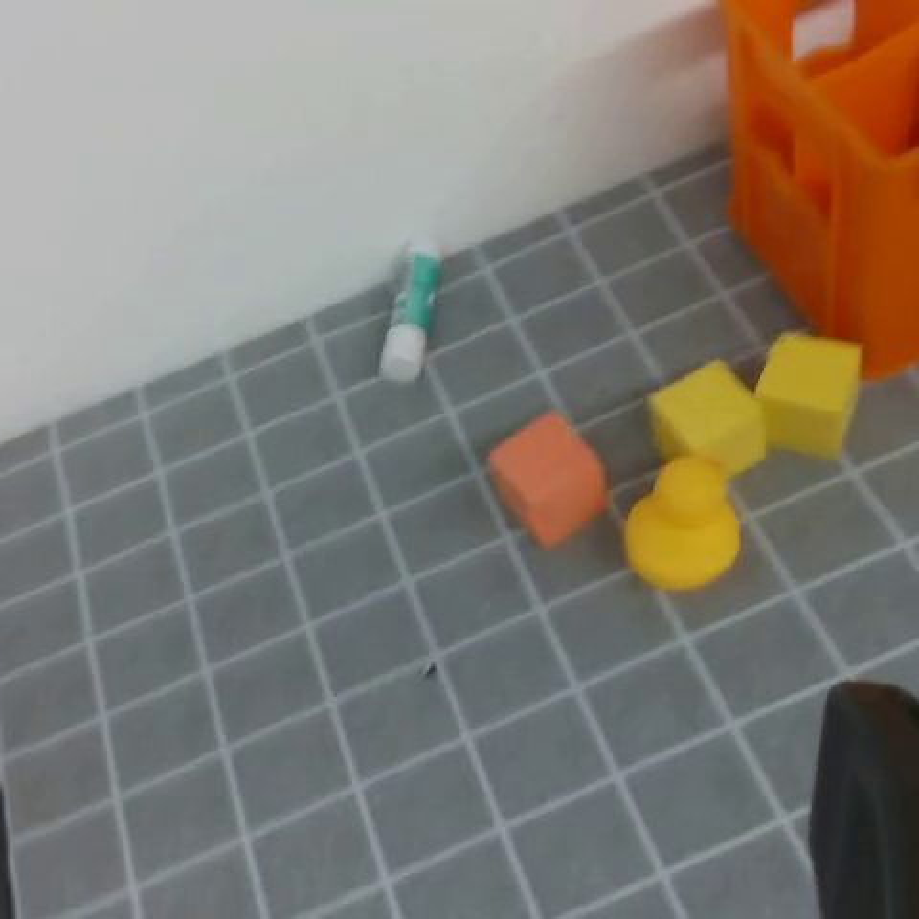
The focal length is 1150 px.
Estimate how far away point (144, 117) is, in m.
0.52
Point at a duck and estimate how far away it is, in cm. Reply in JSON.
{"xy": [682, 527], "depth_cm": 47.6}
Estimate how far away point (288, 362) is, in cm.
61.7
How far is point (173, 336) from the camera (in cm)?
61.5
